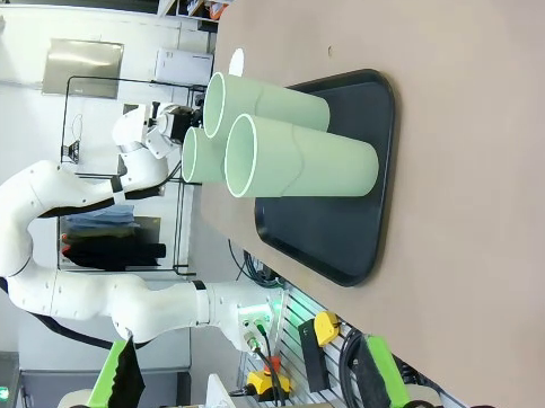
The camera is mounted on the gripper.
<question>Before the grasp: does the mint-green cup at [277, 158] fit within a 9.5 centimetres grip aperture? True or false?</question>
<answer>true</answer>
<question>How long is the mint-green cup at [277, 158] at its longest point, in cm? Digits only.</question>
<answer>17.0</answer>
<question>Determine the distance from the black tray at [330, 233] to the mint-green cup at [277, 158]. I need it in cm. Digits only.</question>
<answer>18.7</answer>
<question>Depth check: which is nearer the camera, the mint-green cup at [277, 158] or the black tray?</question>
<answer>mint-green cup</answer>
